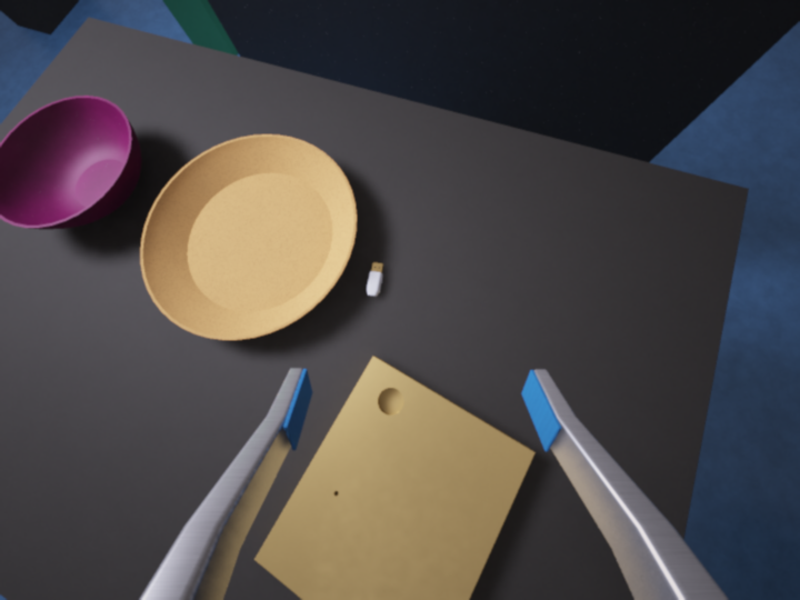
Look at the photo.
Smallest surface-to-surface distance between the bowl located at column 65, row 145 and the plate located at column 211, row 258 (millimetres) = 41
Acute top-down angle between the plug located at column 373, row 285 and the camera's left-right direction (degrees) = 80
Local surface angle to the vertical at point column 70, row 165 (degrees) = 59
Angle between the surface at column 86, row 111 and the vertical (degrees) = 28
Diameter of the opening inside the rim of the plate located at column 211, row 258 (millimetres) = 254
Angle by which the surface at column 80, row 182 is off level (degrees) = 1
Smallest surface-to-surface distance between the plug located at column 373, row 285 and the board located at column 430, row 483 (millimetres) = 68
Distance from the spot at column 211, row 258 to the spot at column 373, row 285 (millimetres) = 210
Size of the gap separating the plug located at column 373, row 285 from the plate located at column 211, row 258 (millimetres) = 32
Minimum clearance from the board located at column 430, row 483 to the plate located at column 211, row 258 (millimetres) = 81
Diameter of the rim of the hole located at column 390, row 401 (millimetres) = 26
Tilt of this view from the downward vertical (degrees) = 15
